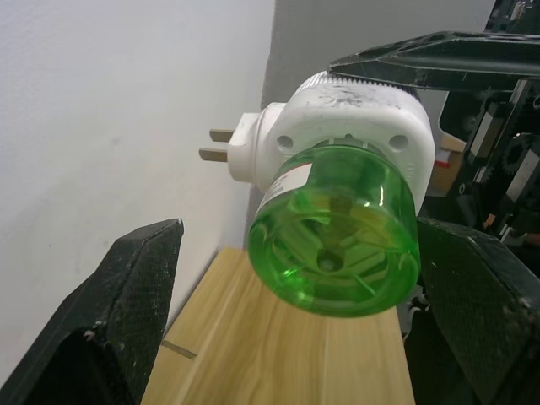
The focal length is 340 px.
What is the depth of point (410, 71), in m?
0.099
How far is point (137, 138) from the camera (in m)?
0.262
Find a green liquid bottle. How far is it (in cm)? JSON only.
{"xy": [334, 238], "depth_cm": 7.9}
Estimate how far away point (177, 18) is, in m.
0.280
